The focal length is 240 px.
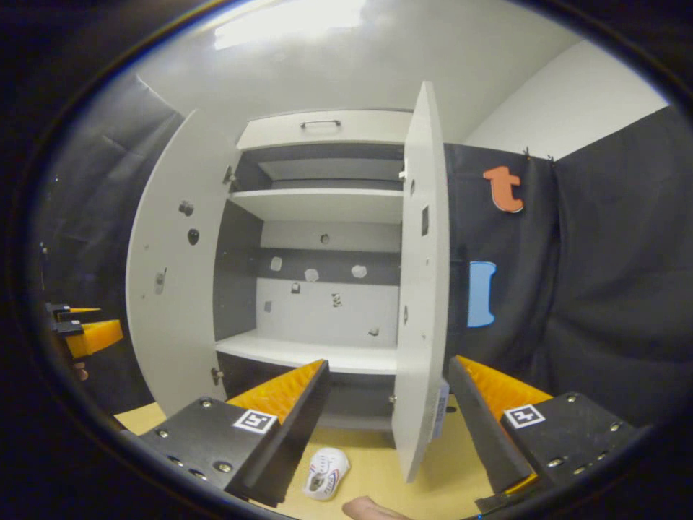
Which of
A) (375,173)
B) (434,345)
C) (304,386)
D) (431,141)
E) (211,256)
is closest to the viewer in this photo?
(304,386)

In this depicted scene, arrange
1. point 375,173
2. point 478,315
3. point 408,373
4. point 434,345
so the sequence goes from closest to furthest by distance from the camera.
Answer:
point 434,345 → point 408,373 → point 375,173 → point 478,315

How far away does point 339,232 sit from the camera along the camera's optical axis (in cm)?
79.7

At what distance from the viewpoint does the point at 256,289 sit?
79.7 centimetres

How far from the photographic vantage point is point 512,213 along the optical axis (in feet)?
2.849

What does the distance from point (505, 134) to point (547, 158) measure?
2.122 feet

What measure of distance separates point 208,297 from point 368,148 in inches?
23.40

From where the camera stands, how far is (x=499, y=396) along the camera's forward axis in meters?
0.075

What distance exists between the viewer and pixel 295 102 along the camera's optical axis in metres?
1.546

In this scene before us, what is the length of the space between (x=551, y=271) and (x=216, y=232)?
1.360 meters

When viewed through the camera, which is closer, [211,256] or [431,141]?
[431,141]

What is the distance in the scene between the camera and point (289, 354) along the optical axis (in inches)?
21.06

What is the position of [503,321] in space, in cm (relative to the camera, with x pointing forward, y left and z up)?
(82.4, -68.8, -31.2)

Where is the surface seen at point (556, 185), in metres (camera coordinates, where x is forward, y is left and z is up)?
(0.800, -1.100, 0.484)

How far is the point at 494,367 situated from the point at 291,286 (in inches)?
38.92

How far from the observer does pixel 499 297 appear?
0.846 meters

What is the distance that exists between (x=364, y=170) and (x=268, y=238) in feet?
1.416

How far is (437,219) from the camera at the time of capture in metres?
0.227

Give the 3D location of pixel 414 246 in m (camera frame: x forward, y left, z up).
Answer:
(0.345, -0.105, 0.024)

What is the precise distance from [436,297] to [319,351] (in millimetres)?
482

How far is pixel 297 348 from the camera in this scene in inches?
23.87

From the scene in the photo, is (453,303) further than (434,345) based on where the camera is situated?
Yes

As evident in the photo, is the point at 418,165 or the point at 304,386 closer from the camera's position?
the point at 304,386
